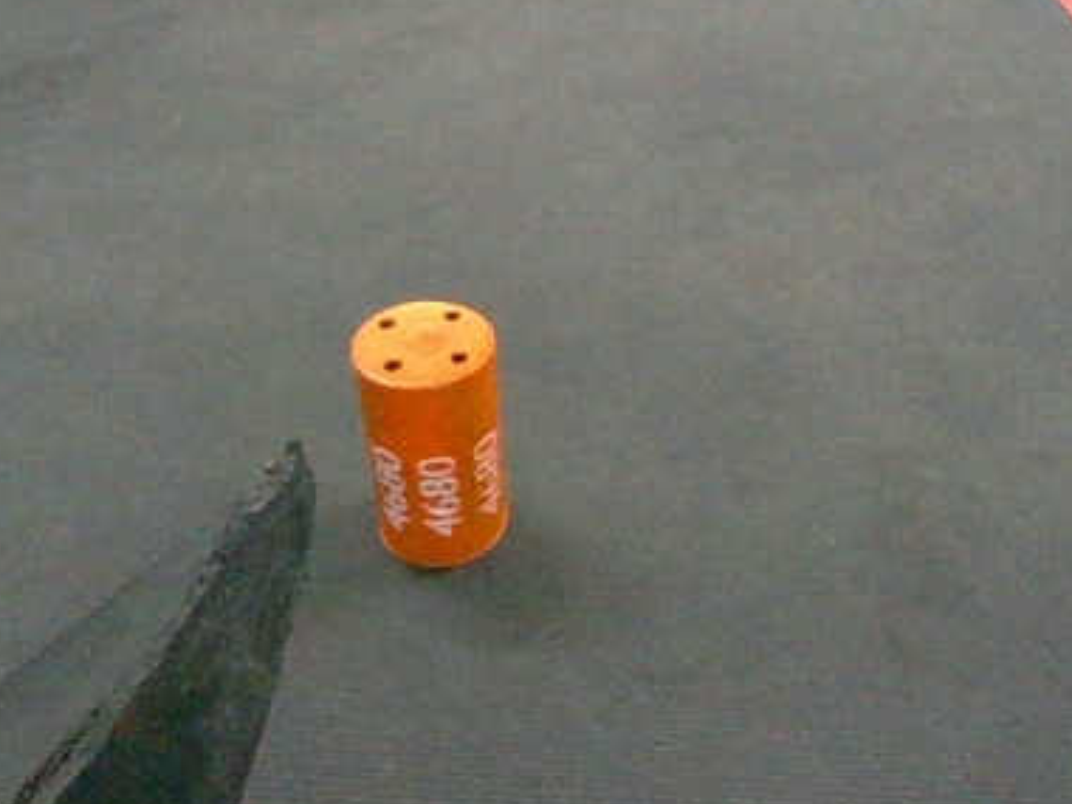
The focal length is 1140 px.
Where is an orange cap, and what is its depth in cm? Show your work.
Position in the image: (424, 354)
Edges: (419, 302), (441, 569)
Size in pixels = sqrt((441 - 419)^2 + (569 - 302)^2) = 268 px
Physical size ≈ 9.0 cm
Distance = focal length * physical size / size in pixels = 1140 * 9.0 / 268 = 38.3 cm
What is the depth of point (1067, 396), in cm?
47.4
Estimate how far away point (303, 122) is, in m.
0.696
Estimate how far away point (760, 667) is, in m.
0.352
